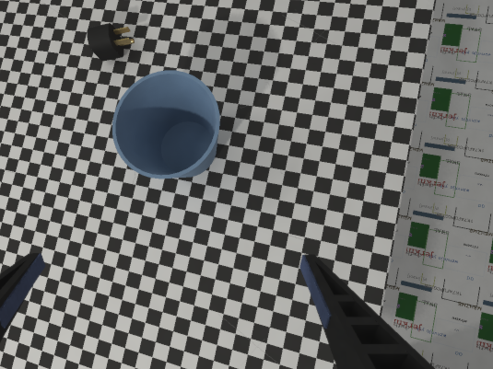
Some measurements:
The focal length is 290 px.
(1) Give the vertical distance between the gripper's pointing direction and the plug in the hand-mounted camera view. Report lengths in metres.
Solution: Up 0.060 meters
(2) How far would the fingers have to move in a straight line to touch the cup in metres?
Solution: Roughly 0.221 meters
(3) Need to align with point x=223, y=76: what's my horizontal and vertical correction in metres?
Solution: Right 0.033 meters and up 0.027 meters
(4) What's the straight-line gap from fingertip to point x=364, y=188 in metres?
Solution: Roughly 0.237 meters
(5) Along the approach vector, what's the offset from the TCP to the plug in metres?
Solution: Roughly 0.261 meters
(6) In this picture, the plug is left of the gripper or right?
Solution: Left
